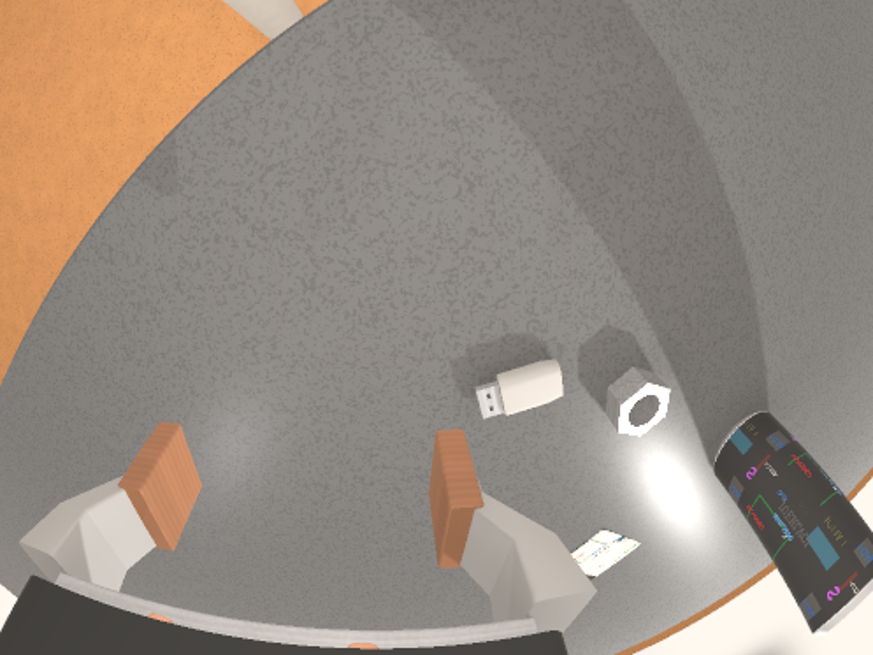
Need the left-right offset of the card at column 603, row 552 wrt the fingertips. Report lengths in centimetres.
17.0 centimetres right
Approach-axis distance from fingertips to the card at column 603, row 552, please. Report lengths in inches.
around 2.0 inches
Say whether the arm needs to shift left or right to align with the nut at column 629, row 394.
right
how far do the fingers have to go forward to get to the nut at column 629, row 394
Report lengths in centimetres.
around 3.8 centimetres
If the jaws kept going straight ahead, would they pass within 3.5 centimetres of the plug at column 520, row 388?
no
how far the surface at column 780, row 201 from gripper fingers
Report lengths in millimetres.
around 225 millimetres
